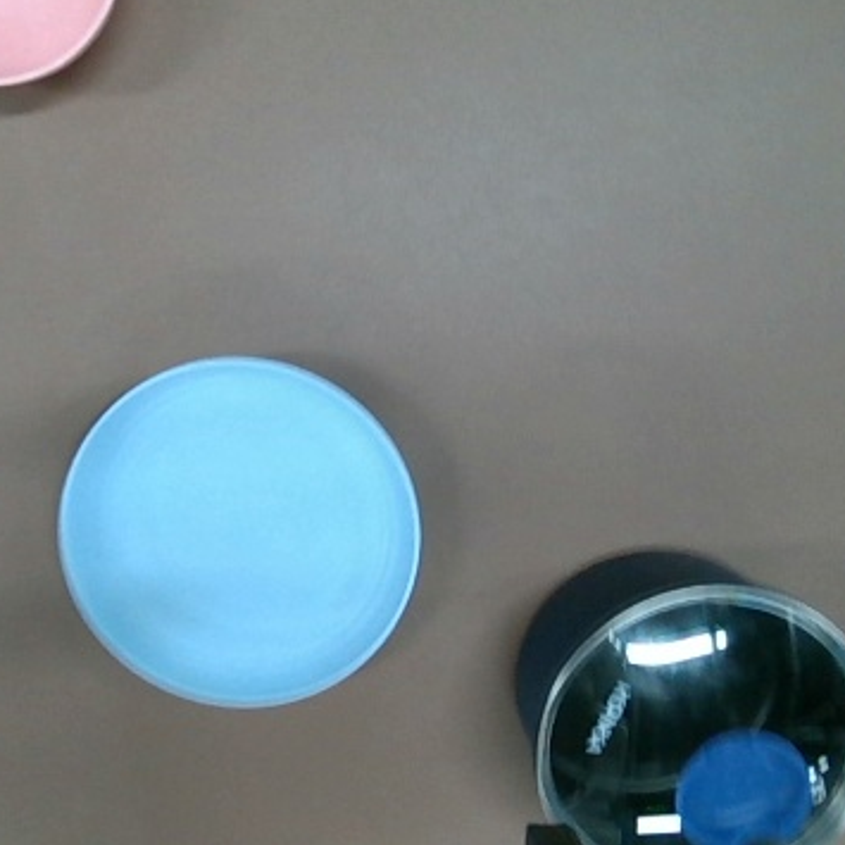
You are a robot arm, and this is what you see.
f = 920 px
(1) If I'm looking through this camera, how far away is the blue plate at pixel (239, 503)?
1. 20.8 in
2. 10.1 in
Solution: 1. 20.8 in
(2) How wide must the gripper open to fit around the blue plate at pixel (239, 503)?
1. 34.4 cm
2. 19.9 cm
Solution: 2. 19.9 cm
